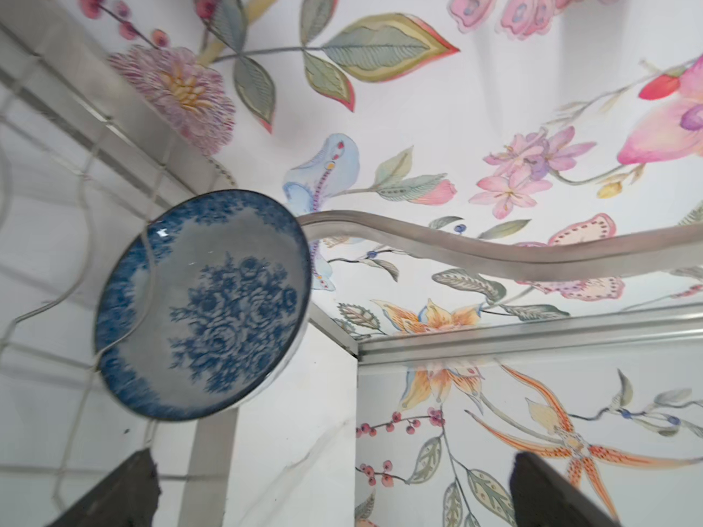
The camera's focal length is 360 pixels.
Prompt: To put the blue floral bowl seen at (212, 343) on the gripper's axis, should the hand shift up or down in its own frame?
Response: down

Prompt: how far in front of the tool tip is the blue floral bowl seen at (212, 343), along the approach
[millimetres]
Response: around 110 mm

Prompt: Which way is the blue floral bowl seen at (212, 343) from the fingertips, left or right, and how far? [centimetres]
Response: left: 6.7 cm

